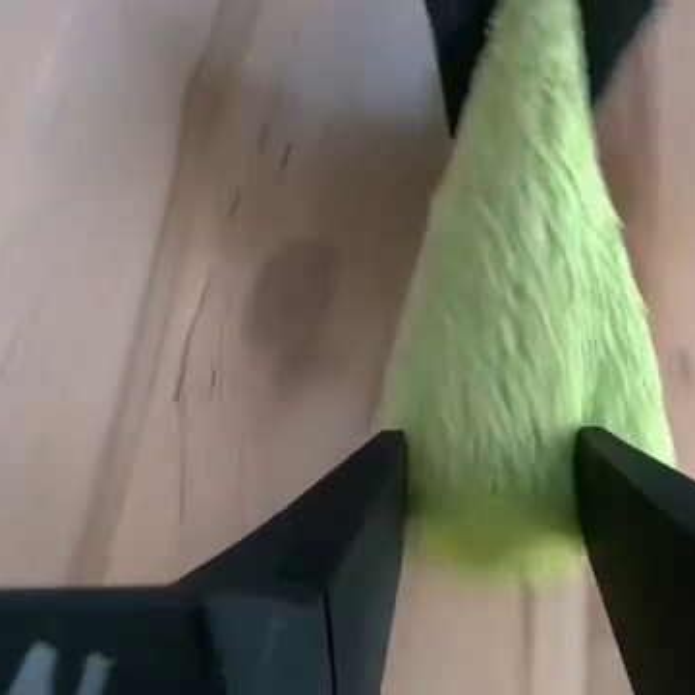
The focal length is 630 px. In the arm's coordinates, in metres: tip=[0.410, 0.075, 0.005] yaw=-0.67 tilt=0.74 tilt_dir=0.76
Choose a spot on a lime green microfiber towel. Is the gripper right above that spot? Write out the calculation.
Lime green microfiber towel: at (524, 363)
Going straight down, the gripper lands at: (490, 457)
Gap right in the image ≈ 0.003 m
Gap up in the image ≈ 0.012 m
Image right, in the arm's axes = (cos(yaw), sin(yaw)) = (cos(-0.67), sin(-0.67)) = (0.784, -0.621)
Image up, in the arm's axes = (-sin(yaw), cos(yaw)) = (0.621, 0.784)
Move = gap right · image right + gap up · image up = 0.003 · (0.784, -0.621) + 0.012 · (0.621, 0.784) = (0.010, 0.008) m
New position = tip + move = (0.410, 0.075) + (0.010, 0.008) = (0.420, 0.083) m
Length of the move = √(0.010² + 0.008²) = 0.013 m
Lined up (within 0.02 m)? 0.013 < 0.02, so yes
